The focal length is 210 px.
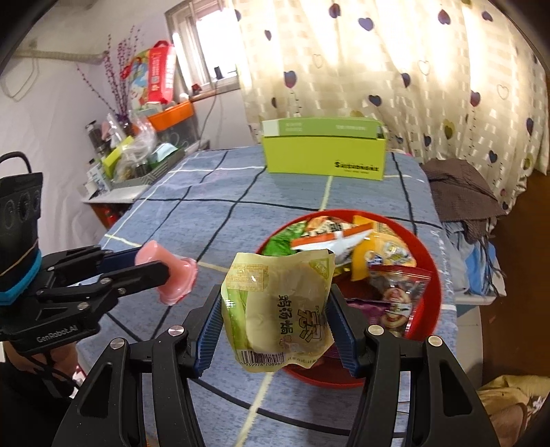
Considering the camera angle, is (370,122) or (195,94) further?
(195,94)

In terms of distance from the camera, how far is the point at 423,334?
153 millimetres

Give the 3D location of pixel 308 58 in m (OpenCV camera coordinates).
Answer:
(0.106, -0.540, 0.480)

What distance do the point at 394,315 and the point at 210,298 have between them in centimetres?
16.8

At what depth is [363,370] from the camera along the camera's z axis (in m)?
0.060

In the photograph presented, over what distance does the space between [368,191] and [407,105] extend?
0.459 m

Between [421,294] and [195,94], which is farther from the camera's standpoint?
[195,94]

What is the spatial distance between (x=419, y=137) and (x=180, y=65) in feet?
3.435

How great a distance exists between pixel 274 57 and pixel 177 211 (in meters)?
0.583

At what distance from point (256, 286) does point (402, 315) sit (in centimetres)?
15.7

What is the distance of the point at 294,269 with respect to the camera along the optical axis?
0.330 feet

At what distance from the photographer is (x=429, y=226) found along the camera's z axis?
0.936 ft

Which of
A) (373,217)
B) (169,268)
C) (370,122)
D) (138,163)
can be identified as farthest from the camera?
(138,163)

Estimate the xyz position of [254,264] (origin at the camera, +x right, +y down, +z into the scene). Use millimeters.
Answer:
(-10, 15, 104)

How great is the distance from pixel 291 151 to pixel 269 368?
1.385 ft

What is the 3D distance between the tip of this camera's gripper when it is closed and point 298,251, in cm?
9.8

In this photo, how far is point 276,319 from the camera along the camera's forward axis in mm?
99

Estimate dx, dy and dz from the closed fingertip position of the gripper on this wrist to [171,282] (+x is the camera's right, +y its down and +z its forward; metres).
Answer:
(-0.080, 0.001, 0.016)

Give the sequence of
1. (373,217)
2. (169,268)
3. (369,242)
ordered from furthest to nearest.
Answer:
(373,217)
(369,242)
(169,268)

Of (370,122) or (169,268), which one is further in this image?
(370,122)

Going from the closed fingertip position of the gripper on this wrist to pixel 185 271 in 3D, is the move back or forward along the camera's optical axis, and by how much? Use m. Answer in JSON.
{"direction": "forward", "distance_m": 0.026}

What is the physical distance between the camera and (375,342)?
2.59 inches

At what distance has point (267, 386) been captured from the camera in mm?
178

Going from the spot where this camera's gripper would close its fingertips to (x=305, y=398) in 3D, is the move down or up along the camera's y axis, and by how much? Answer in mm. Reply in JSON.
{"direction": "down", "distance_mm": 129}

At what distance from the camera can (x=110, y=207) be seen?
981 mm

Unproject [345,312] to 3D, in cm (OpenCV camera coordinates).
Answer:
(3.2, 3.6, 8.8)

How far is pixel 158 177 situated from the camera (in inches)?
26.85
